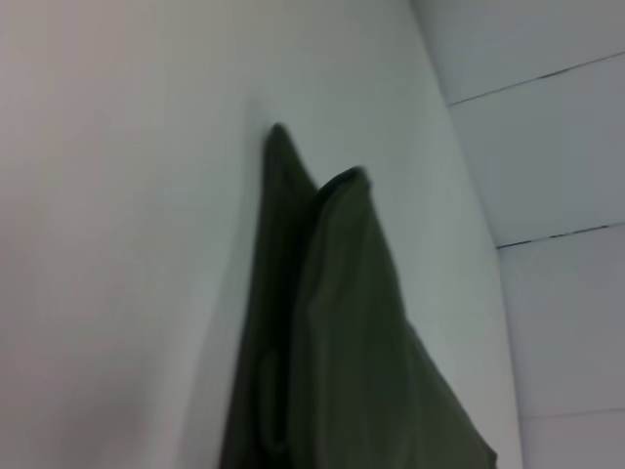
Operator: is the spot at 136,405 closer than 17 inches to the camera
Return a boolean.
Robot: True
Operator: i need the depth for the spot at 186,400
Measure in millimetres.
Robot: Roughly 202 millimetres from the viewpoint.
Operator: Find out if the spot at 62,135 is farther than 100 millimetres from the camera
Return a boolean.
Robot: True
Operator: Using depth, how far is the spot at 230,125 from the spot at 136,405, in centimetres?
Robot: roughly 14.2 centimetres
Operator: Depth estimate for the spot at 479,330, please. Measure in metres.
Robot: About 0.798 metres.
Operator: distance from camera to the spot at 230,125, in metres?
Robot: The camera is 0.276 metres from the spot at 230,125.
